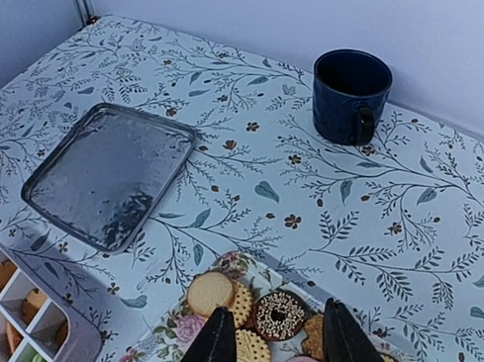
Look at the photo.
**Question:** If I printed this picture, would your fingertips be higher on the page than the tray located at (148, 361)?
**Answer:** yes

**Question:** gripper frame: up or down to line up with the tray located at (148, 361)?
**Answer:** down

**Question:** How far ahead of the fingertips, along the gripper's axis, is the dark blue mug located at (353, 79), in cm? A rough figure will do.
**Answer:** 34 centimetres

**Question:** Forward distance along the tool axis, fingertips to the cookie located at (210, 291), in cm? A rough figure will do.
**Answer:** 13 centimetres

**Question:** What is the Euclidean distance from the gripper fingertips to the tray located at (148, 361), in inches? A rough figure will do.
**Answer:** 9 inches

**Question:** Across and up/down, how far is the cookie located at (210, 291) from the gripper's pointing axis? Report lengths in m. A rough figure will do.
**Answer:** 0.06 metres left; 0.14 metres down

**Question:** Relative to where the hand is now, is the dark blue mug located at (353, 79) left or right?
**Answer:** right

